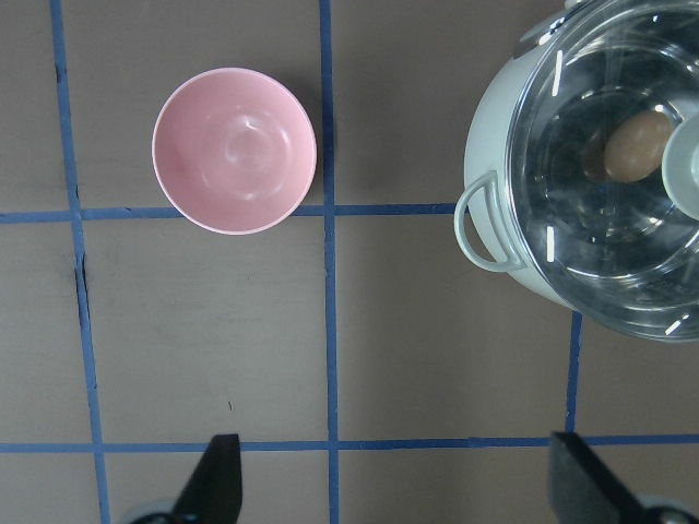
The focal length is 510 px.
The three-part move needed to put the fingertips on the pink bowl at pixel x=234, y=141 is 12.0 cm to the left, 13.6 cm up and 31.3 cm forward.
The alignment correction needed for the egg at pixel x=635, y=147 in the gripper frame is 21.0 cm to the right and 12.3 cm up.
In my own camera frame, to point at the pot at pixel x=581, y=195 I have to go up.
Seen from the wrist camera, the pot at pixel x=581, y=195 is offset from the fingertips by 18.2 cm to the right.
